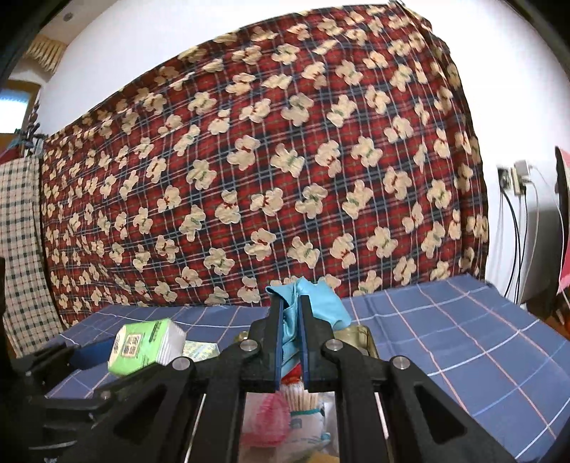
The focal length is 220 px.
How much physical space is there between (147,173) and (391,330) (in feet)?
2.17

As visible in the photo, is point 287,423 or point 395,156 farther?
point 395,156

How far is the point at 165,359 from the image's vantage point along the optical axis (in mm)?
112

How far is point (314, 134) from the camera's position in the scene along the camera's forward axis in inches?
17.33

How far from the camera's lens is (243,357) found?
7.1cm

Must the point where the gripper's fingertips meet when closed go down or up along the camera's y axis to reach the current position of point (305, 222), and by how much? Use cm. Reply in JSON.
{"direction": "up", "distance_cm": 8.7}

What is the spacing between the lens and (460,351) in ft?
0.73

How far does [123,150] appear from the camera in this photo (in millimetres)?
476

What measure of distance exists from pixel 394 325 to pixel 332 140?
40.2 cm

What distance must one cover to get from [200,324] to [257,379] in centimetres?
45.3

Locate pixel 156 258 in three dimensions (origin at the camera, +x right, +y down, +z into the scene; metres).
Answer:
(-0.352, 0.036, 0.510)

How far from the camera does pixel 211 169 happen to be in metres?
0.45

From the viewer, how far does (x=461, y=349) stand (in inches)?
8.91

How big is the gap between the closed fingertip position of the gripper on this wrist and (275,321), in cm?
3.5

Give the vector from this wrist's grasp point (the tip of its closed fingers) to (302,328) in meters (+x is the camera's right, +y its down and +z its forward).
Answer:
(0.005, 0.000, -0.038)

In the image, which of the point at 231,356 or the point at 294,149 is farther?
the point at 294,149

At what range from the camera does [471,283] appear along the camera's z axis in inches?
15.75

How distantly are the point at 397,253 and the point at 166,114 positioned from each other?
0.70m

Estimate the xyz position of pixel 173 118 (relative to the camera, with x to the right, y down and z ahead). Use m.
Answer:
(-0.304, -0.336, 0.452)

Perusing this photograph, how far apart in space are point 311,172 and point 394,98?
299 mm

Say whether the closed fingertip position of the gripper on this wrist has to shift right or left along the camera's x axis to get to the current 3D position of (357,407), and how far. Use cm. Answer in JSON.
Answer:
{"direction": "right", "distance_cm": 1.9}

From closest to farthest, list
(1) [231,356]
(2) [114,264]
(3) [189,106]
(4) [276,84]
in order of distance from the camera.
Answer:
(1) [231,356]
(4) [276,84]
(3) [189,106]
(2) [114,264]

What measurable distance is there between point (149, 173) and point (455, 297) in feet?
2.62

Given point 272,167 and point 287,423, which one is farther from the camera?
point 272,167

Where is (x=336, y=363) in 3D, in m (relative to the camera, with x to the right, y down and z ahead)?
(0.018, 0.044, 0.072)

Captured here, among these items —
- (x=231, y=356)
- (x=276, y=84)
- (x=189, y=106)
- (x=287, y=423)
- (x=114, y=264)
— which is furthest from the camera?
(x=114, y=264)

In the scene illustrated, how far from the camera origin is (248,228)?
1.587 ft
